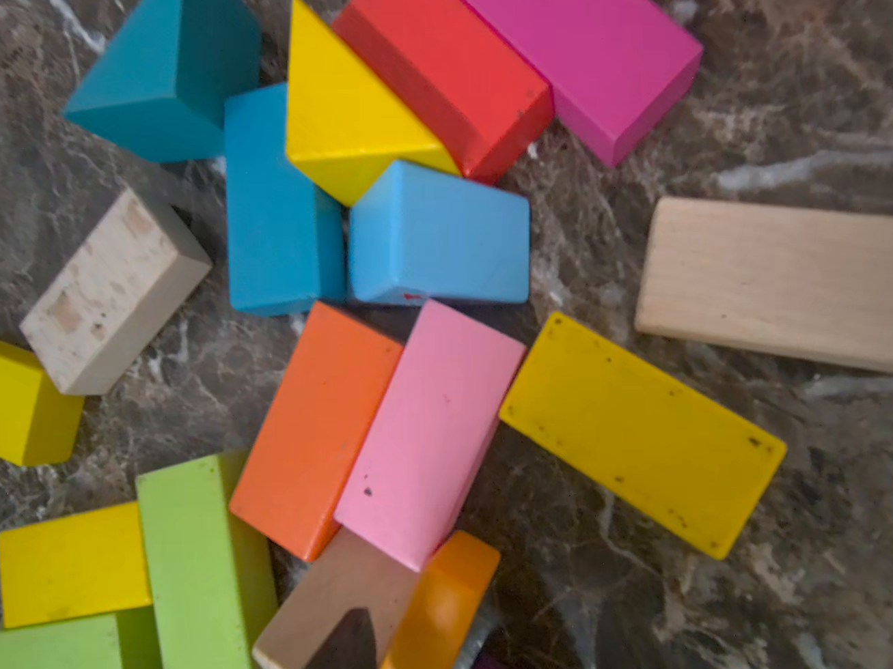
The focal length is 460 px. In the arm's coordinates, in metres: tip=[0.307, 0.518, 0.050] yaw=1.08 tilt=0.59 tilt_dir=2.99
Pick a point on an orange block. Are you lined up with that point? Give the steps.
Orange block: pixel (342, 361)
Going straight down, the gripper lands at: (515, 578)
Gap right in the picture: about -0.044 m
Gap up in the picture: about 0.053 m
Picture right, in the arm's axes = (cos(yaw), sin(yaw)) = (cos(1.08), sin(1.08)) = (0.471, 0.882)
Picture up, in the arm's axes = (-sin(yaw), cos(yaw)) = (-0.882, 0.471)
Move = gap right * picture right + gap up * picture up = -0.044 * (0.471, 0.882) + 0.053 * (-0.882, 0.471) = (-0.067, -0.014) m
Target = tip + move = (0.307, 0.518) + (-0.067, -0.014) = (0.240, 0.504) m
Length of the move = sqrt((-0.067)^2 + (-0.014)^2) = 0.068 m
Lined up (within 0.02 m)? 0.068 >= 0.02, so no
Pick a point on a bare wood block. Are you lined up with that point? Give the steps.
Bare wood block: pixel (807, 284)
Going straight down, the gripper lands at: (515, 578)
Gap right in the picture: about 0.067 m
Gap up in the picture: about 0.068 m
Picture right, in the arm's axes = (cos(yaw), sin(yaw)) = (cos(1.08), sin(1.08)) = (0.471, 0.882)
Picture up, in the arm's axes = (-sin(yaw), cos(yaw)) = (-0.882, 0.471)
Move = gap right * picture right + gap up * picture up = 0.067 * (0.471, 0.882) + 0.068 * (-0.882, 0.471) = (-0.028, 0.091) m
Target = tip + move = (0.307, 0.518) + (-0.028, 0.091) = (0.279, 0.609) m
Length of the move = sqrt((-0.028)^2 + 0.091^2) = 0.095 m
Lined up (within 0.02 m)? 0.095 >= 0.02, so no
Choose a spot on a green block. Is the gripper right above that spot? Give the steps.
Green block: pixel (210, 560)
Going straight down, the gripper lands at: (515, 578)
Gap right in the picture: about -0.084 m
Gap up in the picture: about 0.002 m
Picture right, in the arm's axes = (cos(yaw), sin(yaw)) = (cos(1.08), sin(1.08)) = (0.471, 0.882)
Picture up, in the arm's axes = (-sin(yaw), cos(yaw)) = (-0.882, 0.471)
Move = gap right * picture right + gap up * picture up = -0.084 * (0.471, 0.882) + 0.002 * (-0.882, 0.471) = (-0.041, -0.073) m
Target = tip + move = (0.307, 0.518) + (-0.041, -0.073) = (0.266, 0.445) m
Length of the move = sqrt((-0.041)^2 + (-0.073)^2) = 0.084 m
Lined up (within 0.02 m)? 0.084 >= 0.02, so no
